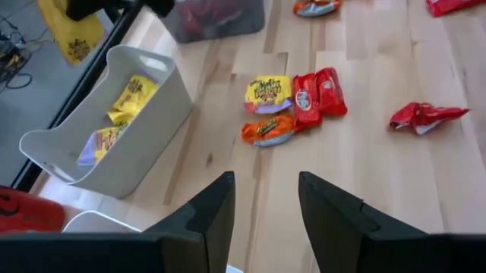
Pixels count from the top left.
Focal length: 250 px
Interpolating halfway from the yellow packet @ (140,89) toward the orange candy wrapper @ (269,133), is the new point to the left or right of where you started?

right

A person faces the camera. To push the yellow packet @ (140,89) toward the orange candy wrapper, which way should they slide it, their right or left?

left

